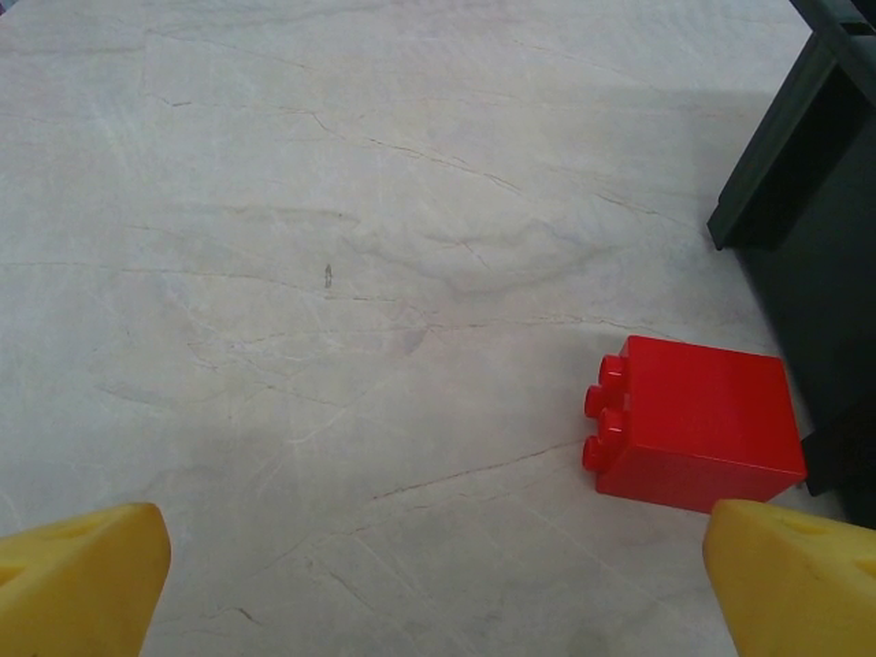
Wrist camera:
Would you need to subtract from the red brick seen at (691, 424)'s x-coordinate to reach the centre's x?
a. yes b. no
a.
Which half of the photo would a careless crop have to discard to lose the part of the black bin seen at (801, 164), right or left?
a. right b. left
a.
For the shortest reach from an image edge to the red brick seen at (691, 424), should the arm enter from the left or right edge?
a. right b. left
a.
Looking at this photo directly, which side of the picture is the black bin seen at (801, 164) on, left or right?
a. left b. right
b.
